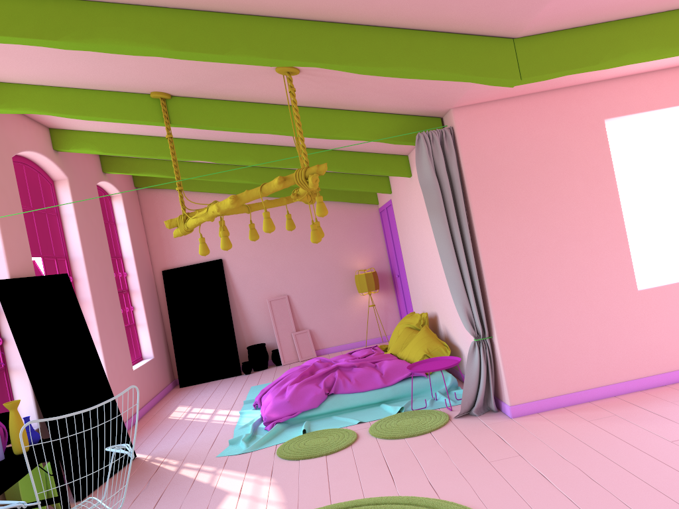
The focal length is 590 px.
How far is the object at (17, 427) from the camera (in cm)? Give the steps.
Endpoints: (11, 400), (21, 453)
Real size ≈ 39.7 cm
Apparent size = √((21 − 11)² + (453 − 400)²) = 54 px
Depth = focal length × real size ÷ apparent size = 590 × 39.7 ÷ 54 = 433.8 cm
